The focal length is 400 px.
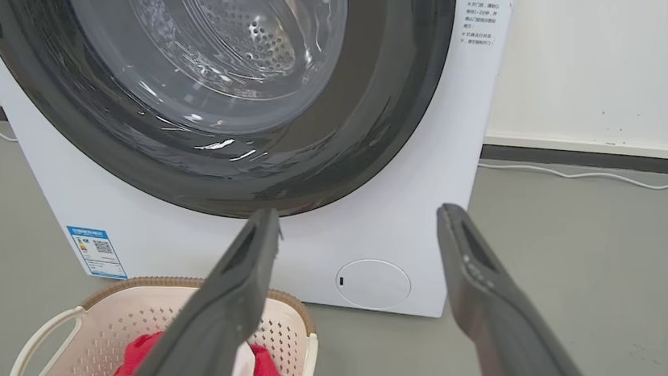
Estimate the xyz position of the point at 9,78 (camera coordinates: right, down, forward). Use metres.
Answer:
(-0.410, -0.138, 0.500)

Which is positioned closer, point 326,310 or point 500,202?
point 326,310

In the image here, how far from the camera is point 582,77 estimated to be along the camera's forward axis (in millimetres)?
938

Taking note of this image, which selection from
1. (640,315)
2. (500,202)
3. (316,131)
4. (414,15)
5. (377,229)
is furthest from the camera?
(500,202)

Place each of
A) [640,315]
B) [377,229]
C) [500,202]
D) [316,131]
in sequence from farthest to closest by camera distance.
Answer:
[500,202]
[640,315]
[377,229]
[316,131]

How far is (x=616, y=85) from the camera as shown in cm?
93.4

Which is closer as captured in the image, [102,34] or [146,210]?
[102,34]

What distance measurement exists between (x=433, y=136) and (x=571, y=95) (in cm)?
74.3

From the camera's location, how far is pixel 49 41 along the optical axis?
1.439 ft

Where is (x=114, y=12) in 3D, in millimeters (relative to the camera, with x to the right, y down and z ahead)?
(-250, -200, 450)

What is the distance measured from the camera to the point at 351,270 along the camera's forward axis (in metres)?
0.594

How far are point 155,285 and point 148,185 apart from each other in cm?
13.7

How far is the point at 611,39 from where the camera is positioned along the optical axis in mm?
875

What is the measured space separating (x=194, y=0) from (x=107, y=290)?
0.374m

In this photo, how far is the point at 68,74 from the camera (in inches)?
17.87

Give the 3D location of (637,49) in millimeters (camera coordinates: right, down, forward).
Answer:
(718, -327, 874)

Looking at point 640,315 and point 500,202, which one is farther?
point 500,202

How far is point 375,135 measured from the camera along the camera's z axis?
41.2 centimetres

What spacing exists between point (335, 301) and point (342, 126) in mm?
335

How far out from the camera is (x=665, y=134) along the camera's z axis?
979 mm

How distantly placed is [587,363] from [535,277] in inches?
7.47

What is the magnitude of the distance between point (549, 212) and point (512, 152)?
239 millimetres

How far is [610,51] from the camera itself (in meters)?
0.890
